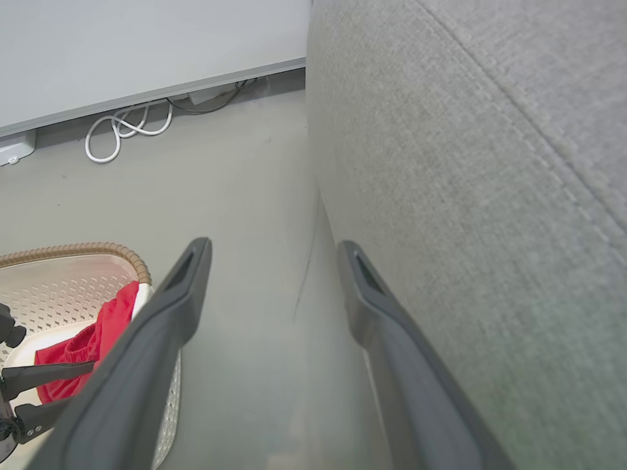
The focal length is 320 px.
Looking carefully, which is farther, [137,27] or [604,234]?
[137,27]

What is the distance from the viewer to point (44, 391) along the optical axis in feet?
1.052

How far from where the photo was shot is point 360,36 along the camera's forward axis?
197mm

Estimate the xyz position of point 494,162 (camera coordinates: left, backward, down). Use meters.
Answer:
(-0.060, -0.112, -0.024)

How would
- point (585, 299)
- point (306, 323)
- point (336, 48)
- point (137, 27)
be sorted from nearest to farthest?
point (585, 299), point (336, 48), point (306, 323), point (137, 27)

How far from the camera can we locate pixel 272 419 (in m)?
0.349

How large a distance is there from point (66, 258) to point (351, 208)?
0.294 m

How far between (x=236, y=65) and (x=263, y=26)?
8.7 centimetres

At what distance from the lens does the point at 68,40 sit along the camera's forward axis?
483 millimetres

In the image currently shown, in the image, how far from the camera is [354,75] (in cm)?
20.0

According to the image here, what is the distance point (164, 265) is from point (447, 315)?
1.436 feet

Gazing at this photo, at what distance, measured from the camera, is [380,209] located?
175 millimetres

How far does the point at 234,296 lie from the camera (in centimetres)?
43.3

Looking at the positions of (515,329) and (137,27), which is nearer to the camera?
(515,329)

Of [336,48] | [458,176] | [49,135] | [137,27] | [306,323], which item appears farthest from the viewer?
[49,135]

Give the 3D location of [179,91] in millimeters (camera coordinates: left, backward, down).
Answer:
(272, -611, -291)

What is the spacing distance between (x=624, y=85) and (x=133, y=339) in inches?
5.90

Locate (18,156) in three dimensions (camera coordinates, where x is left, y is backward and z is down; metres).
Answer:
(0.652, -0.616, -0.175)

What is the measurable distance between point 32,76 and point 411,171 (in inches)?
28.09

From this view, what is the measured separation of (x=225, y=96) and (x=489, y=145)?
692 mm

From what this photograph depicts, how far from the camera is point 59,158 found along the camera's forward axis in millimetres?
611

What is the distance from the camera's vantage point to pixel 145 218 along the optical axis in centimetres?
51.6

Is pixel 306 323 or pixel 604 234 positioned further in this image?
pixel 306 323
